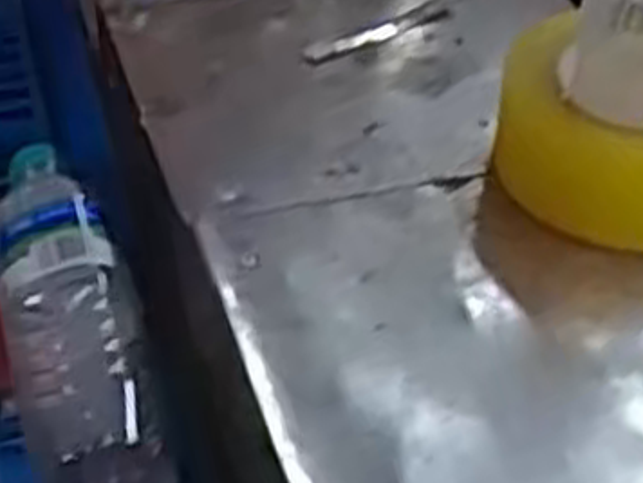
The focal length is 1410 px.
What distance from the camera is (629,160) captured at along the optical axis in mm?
573

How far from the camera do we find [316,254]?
0.590m

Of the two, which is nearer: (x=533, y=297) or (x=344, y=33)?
(x=533, y=297)

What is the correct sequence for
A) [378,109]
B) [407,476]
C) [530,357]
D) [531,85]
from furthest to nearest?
[378,109] → [531,85] → [530,357] → [407,476]

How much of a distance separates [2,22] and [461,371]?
1.569ft

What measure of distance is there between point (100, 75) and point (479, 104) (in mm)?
213

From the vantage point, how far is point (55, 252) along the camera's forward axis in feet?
2.095

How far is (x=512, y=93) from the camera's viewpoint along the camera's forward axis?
0.613 meters

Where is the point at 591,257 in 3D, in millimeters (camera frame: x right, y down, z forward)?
(113, 7, 588)

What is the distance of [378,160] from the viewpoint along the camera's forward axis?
2.086ft

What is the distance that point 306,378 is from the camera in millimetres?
524

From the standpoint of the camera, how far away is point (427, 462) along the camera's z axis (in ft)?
1.628

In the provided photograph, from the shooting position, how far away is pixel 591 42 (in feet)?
1.888

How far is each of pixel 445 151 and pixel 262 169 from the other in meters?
0.083

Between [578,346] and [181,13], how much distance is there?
306 millimetres

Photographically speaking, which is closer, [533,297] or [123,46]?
[533,297]

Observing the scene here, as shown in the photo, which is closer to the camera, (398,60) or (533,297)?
(533,297)

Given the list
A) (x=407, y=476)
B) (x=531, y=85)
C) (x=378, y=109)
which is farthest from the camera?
(x=378, y=109)

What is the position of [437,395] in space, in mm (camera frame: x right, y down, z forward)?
(43, 57, 524)

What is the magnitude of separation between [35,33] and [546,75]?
0.399 m

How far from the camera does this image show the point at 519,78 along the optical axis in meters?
0.611

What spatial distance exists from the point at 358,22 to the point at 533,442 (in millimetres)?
294

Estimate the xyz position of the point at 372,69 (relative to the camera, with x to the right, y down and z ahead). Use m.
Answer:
(0.025, -0.085, 0.697)
